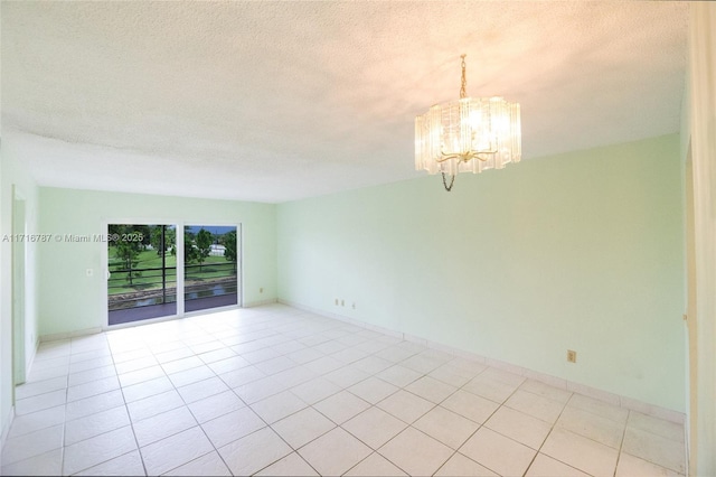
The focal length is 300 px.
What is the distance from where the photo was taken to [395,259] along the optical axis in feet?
14.9

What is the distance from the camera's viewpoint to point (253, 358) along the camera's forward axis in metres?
3.68

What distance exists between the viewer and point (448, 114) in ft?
4.86

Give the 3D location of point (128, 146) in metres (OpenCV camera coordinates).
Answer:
(-2.04, -0.82, 2.64)

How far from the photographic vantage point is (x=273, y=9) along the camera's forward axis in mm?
1135

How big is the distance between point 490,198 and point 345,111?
2.25 metres

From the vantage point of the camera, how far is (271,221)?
6.93m

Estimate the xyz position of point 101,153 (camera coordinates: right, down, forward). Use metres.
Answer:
(-2.44, -0.80, 2.84)

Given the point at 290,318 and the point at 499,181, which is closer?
the point at 499,181

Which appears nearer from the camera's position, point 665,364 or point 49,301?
point 665,364

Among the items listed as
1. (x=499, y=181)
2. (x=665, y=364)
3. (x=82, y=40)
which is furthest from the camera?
(x=499, y=181)

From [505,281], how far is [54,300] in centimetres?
619

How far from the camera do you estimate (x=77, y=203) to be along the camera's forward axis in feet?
14.6

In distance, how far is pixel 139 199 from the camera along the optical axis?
5.13m

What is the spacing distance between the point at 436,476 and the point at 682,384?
231cm

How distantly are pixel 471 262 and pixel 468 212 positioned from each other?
2.05ft

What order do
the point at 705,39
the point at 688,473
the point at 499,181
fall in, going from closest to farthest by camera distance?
1. the point at 705,39
2. the point at 688,473
3. the point at 499,181

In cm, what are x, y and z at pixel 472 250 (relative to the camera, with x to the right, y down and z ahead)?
(141, 14, 367)

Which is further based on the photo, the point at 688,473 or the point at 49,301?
the point at 49,301

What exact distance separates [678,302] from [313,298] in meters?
5.09

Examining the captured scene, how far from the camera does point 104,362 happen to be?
10.6 feet

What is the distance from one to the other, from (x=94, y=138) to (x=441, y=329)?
164 inches

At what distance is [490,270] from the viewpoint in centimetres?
353
